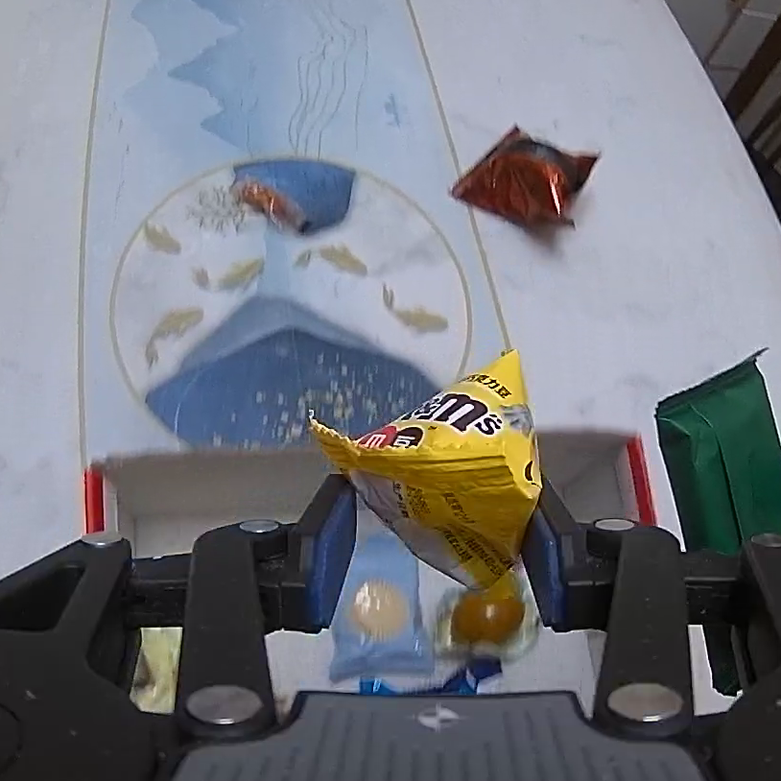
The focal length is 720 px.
Scanning this image left to right, as in English, would you reach the red foil bag located at (x=526, y=181) before or after the centre?
a: before
b: after
Answer: b
If you stood behind the camera looking the way it points, which hand would be on the side of the red foil bag located at (x=526, y=181): left or right?
a: left
b: right
Answer: b
